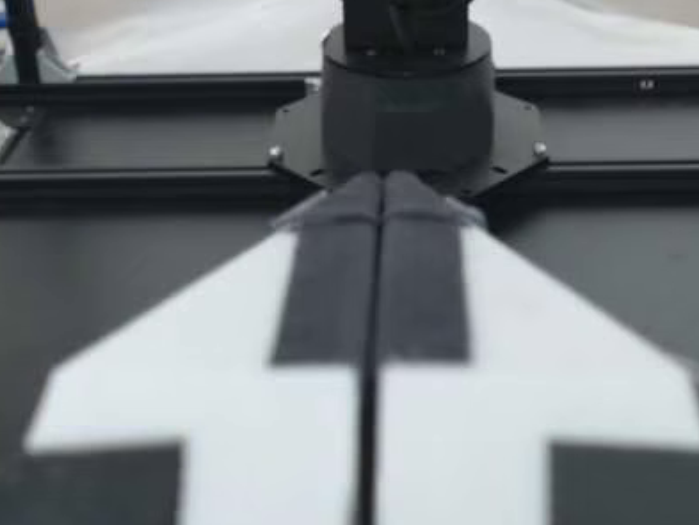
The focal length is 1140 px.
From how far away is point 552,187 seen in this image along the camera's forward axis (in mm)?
838

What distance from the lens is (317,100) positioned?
0.905 m

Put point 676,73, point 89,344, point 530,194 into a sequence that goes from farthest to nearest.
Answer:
point 676,73
point 530,194
point 89,344

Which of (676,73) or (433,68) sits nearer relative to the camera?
(433,68)

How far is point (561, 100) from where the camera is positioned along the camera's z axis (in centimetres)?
98.3

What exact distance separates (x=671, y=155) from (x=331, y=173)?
0.283 m

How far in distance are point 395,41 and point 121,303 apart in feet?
0.832

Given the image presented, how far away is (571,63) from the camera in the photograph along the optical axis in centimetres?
106.2

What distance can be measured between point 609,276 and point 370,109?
19.5 centimetres

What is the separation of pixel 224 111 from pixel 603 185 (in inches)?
13.23

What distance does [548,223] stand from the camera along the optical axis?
0.798 metres

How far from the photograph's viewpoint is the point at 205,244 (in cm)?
78.3

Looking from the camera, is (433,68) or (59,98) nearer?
(433,68)

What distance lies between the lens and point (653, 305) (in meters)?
0.705

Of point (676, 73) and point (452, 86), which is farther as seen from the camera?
point (676, 73)

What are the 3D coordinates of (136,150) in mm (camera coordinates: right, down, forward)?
(-172, -91, 914)

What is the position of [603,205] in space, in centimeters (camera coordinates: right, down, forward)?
(18.4, -4.1, 81.7)

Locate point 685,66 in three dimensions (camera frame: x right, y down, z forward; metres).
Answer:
(0.300, -0.175, 0.999)

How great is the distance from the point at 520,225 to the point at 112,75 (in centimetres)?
41.7

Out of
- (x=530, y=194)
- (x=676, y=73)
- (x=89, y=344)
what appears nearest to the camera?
(x=89, y=344)

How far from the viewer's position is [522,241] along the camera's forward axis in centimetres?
77.6

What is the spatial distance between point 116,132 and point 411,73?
30.3 centimetres

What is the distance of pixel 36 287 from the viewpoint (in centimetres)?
74.1
